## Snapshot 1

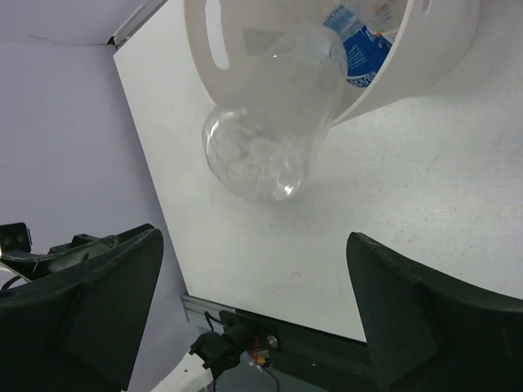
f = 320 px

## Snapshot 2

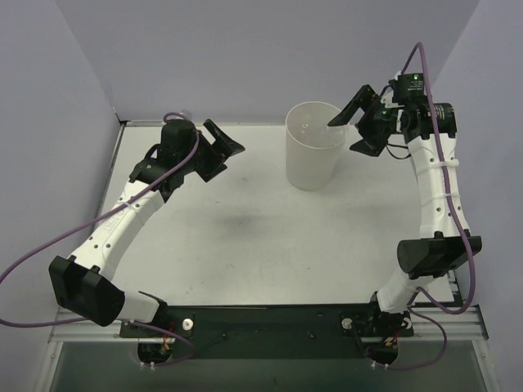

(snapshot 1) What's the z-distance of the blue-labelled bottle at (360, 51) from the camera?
Its depth is about 0.335 m.
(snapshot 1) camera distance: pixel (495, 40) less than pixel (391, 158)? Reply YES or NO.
YES.
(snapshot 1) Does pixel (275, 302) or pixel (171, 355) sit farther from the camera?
The more distant is pixel (171, 355).
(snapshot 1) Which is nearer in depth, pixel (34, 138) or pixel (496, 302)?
The closer one is pixel (496, 302).
